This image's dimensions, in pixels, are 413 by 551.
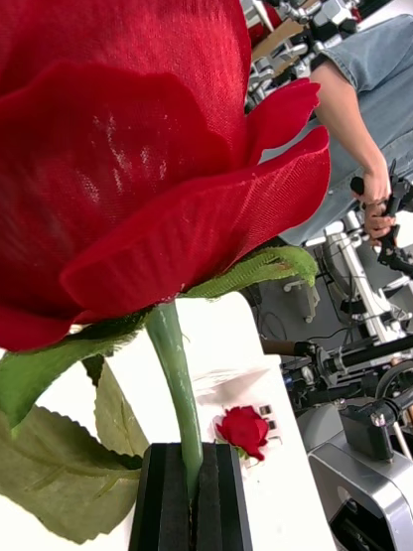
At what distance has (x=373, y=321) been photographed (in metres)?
2.539

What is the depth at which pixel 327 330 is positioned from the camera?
3890 millimetres

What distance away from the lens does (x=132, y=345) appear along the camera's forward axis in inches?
22.61

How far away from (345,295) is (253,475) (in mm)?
3081

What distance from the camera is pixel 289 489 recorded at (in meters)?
0.632

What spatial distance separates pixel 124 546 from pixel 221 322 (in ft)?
1.471

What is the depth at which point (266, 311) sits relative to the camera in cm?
299.9

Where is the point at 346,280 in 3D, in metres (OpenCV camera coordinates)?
(1.060, 0.035, 2.981)

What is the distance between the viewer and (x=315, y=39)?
10.978 ft

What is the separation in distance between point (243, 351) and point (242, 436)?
0.249 metres

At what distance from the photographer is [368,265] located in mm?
2714

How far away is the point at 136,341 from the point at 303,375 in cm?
56.9

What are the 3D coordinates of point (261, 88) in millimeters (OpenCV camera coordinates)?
(593, -2015, 4123)

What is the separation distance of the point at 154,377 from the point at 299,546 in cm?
34.2

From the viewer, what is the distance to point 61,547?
38.3cm

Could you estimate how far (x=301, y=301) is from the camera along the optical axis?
3719 millimetres

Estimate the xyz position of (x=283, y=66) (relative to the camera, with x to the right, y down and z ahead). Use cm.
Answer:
(71.0, -193.7, 352.3)
